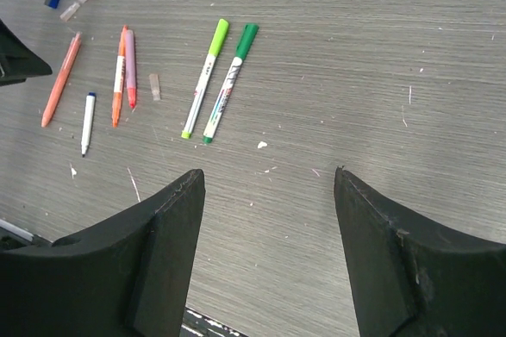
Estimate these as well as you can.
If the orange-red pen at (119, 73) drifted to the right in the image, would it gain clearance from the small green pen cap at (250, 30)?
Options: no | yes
no

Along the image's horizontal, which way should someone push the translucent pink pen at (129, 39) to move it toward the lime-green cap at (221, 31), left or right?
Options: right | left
right

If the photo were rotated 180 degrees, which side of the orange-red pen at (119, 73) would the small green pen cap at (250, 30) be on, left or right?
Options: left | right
left

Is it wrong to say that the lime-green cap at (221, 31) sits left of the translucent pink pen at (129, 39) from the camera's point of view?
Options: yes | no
yes

